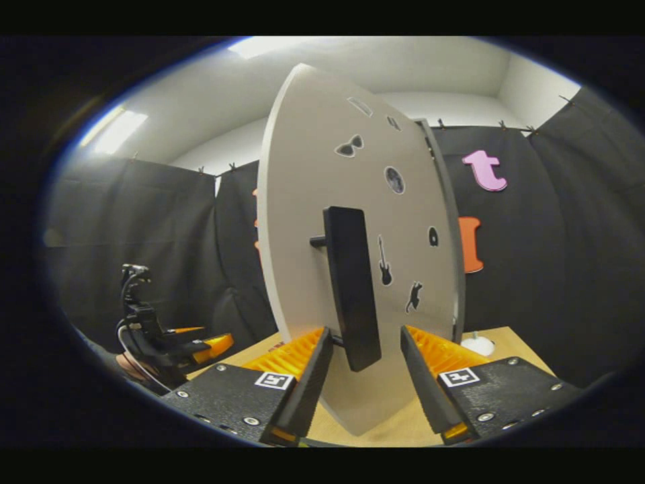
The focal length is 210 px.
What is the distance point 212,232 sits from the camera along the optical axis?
1.106 meters

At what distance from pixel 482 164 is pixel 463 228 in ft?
1.345

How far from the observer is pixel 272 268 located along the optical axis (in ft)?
0.419

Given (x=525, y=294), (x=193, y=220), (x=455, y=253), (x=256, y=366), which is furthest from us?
(x=193, y=220)

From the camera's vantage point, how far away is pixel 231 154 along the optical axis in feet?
3.675

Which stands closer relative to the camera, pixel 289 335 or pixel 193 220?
pixel 289 335

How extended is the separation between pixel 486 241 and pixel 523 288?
1.091ft

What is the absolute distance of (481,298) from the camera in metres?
0.672

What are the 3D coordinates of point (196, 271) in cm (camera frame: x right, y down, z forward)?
(-87.7, 19.3, 114.8)

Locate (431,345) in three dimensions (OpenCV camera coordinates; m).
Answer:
(0.064, 0.072, 0.096)

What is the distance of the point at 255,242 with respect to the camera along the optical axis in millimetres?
1125

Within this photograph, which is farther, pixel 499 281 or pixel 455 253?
pixel 499 281

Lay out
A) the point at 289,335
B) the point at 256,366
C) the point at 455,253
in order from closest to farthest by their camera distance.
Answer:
the point at 256,366
the point at 289,335
the point at 455,253

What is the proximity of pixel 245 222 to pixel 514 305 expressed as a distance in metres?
1.493

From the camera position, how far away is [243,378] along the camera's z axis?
0.208 feet

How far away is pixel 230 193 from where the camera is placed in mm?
1078

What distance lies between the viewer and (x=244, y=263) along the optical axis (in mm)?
1135

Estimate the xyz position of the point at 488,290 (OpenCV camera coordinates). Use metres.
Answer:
(0.735, 0.238, 0.653)

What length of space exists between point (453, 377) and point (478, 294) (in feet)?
3.030

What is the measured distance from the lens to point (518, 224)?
1.887 feet

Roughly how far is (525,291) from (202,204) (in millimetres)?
1847

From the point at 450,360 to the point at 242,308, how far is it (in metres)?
1.311

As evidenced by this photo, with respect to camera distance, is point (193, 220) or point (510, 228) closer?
point (510, 228)
